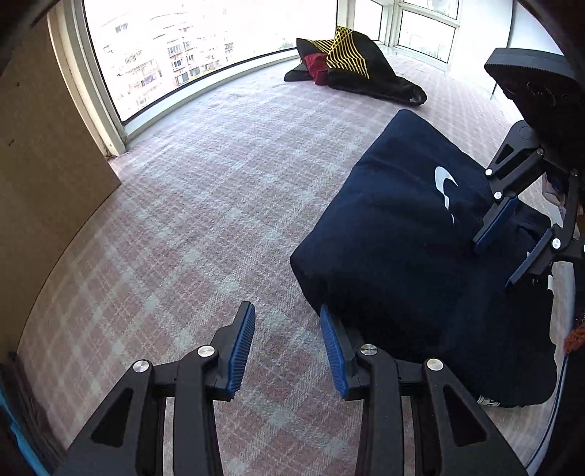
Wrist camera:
- farther from viewpoint the checked carpet seen at (190, 204) vs the spot at (203, 358): the checked carpet seen at (190, 204)
- the spot at (347, 194) camera range: 141 mm
- the spot at (318, 75) observed depth: 329 mm
- the spot at (146, 167) → the checked carpet seen at (190, 204) length: 117 mm
- the spot at (422, 353) distance from lens: 103 mm
